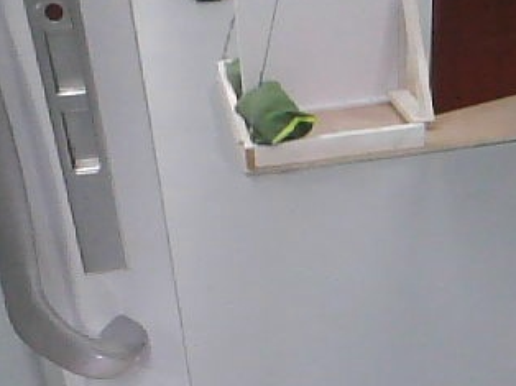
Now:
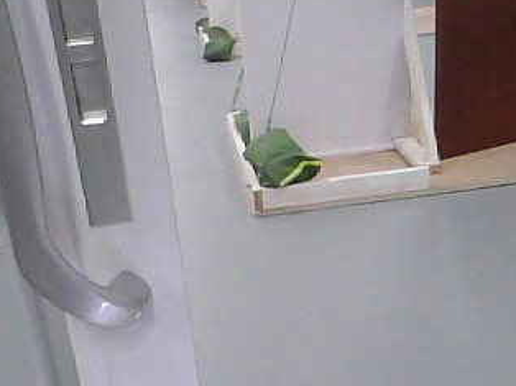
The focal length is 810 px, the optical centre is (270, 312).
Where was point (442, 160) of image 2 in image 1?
[438, 115]
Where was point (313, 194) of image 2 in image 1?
[306, 152]
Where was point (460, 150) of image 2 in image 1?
[456, 104]
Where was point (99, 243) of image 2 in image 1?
[93, 288]
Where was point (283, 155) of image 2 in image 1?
[276, 111]
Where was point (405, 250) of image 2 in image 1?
[398, 212]
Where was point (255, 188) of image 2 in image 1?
[247, 145]
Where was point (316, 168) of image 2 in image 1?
[309, 124]
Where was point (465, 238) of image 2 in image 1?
[459, 200]
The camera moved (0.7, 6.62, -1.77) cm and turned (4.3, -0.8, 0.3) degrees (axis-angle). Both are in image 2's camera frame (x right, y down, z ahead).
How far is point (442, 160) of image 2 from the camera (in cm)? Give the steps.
In image 1: (438, 115)
Lens distortion: small
Without the rotation = (438, 115) rotated by (-4.3, 0.8, -0.3) degrees = (446, 177)
Parallax in y = 177 − 160 = 17 px
Pixels from centre = 177 − 312 = -135 px
Depth = (focal length × move down − pixels from centre × move ahead) ÷ parallax = (810 × 6.62 − (-135) × (-1.77)) ÷ 17 = (5362.2 − 238.95) ÷ 17 = 5123.25 ÷ 17 = 301.4 cm
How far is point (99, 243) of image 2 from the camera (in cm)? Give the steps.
In image 1: (93, 288)
Lens distortion: small
Without the rotation = (93, 288) rotated by (-4.3, 0.8, -0.3) degrees = (105, 350)
Parallax in y = 350 − 243 = 107 px
Pixels from centre = 350 − 312 = 38 px
Depth = (focal length × move down − pixels from centre × move ahead) ÷ parallax = (810 × 6.62 − 38 × (-1.77)) ÷ 107 = (5362.2 − (-67.26)) ÷ 107 = 5429.46 ÷ 107 = 50.7 cm
